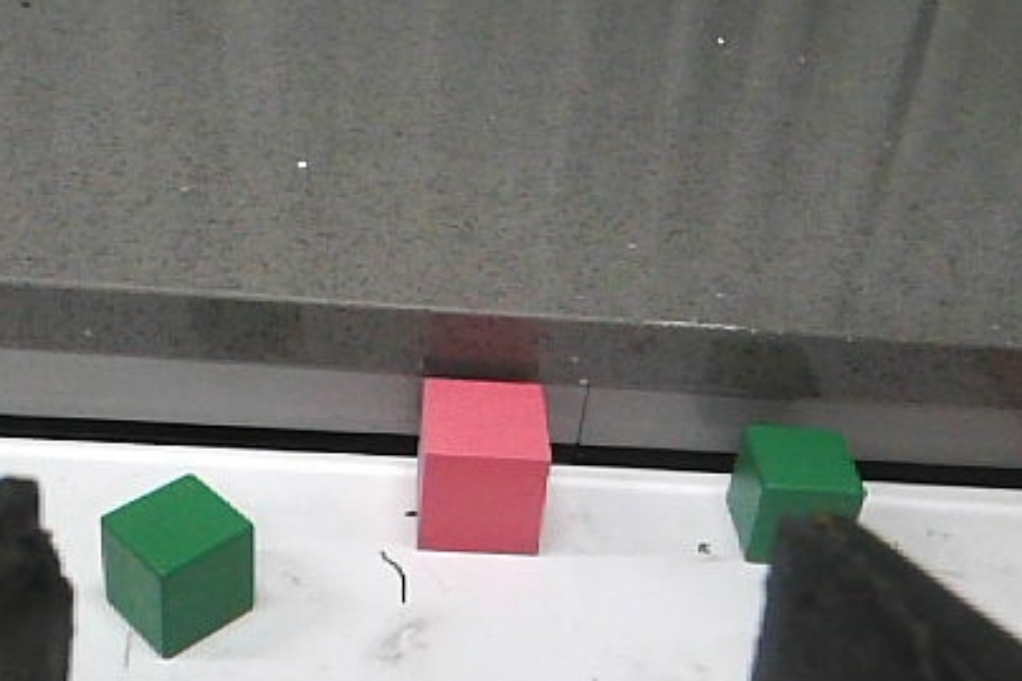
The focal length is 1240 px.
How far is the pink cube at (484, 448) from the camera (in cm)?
60.2
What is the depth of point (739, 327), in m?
0.617
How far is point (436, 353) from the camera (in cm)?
62.8
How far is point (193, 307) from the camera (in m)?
0.613
